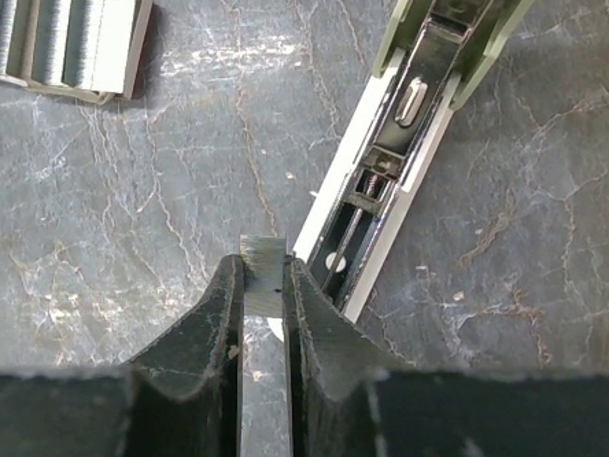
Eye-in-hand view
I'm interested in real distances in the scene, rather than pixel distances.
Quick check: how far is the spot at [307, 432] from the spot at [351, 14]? 157 millimetres
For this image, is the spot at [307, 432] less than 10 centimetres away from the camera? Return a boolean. true
